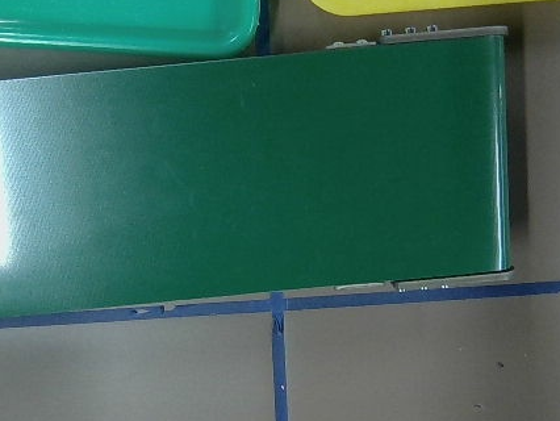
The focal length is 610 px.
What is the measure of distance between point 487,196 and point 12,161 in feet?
0.985

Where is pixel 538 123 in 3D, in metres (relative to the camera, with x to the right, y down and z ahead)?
(0.192, -0.065, 0.459)

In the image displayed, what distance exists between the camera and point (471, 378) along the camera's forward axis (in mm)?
485

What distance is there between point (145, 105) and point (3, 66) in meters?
0.137

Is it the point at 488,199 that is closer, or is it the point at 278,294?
the point at 488,199

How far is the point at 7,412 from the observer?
478 mm

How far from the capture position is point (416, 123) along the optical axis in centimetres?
38.6

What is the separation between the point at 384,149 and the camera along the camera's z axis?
38.8 centimetres

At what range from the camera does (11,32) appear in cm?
42.0

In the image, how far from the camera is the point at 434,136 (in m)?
0.388

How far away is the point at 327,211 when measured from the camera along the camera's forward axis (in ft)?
1.282

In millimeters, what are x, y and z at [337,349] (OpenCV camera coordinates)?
(45, 109, 478)

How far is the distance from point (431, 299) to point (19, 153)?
1.029ft

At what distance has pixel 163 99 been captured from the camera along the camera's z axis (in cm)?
38.0

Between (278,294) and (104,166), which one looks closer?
(104,166)

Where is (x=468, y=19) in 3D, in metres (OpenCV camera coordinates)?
(0.136, -0.137, 0.447)

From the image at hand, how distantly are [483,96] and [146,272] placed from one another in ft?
0.787

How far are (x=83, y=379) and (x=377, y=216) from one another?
26.6 cm

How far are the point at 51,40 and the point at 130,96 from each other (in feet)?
0.280

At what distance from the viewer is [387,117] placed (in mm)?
385

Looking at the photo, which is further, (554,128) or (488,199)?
(554,128)
